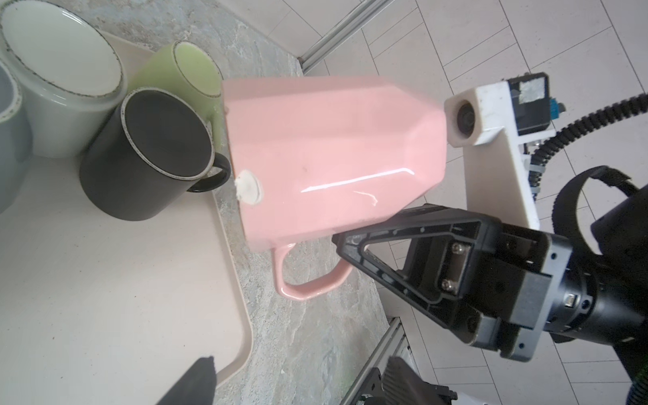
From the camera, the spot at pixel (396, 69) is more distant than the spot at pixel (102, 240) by forty-nine centimetres.
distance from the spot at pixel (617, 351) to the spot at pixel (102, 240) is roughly forty-one centimetres
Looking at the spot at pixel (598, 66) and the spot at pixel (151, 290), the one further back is the spot at pixel (598, 66).
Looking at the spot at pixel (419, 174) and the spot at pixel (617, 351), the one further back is the spot at pixel (617, 351).
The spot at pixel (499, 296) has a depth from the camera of fifteen centimetres.
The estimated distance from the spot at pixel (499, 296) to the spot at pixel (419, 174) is eight centimetres.
